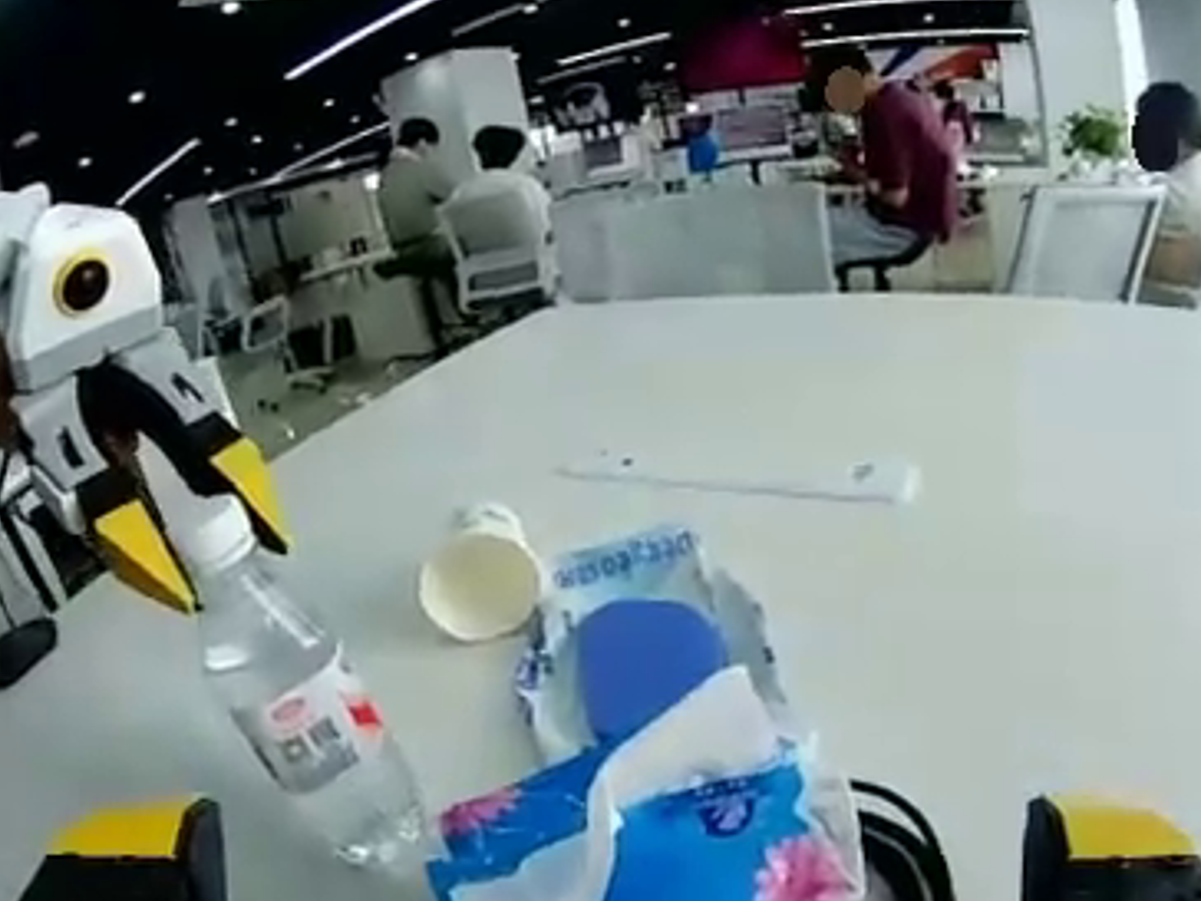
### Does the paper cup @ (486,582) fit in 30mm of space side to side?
nope

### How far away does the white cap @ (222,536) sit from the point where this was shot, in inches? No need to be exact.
8in

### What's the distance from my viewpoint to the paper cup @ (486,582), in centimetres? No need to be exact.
41cm

